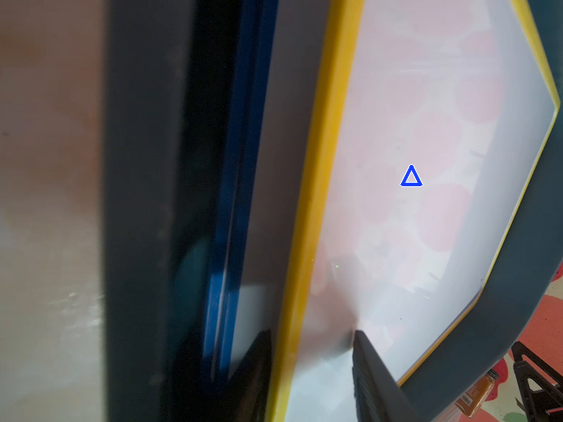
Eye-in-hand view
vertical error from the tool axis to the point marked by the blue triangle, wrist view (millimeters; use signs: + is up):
58
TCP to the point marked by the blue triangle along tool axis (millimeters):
21
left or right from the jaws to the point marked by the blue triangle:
right
